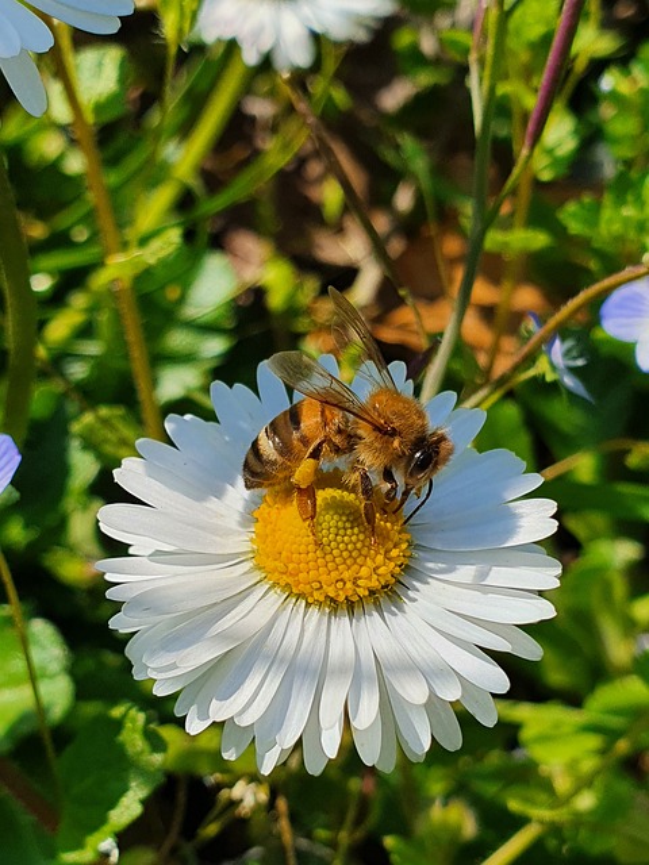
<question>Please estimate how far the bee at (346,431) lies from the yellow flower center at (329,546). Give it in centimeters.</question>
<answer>0.8 cm</answer>
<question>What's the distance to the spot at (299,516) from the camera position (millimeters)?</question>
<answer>116 mm</answer>
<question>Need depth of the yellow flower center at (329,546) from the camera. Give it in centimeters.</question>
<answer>11.5 cm</answer>
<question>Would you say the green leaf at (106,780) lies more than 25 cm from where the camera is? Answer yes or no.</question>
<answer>No</answer>
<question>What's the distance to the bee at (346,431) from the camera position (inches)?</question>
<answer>4.5 in</answer>
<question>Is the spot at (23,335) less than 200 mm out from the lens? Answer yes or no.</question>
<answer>Yes</answer>
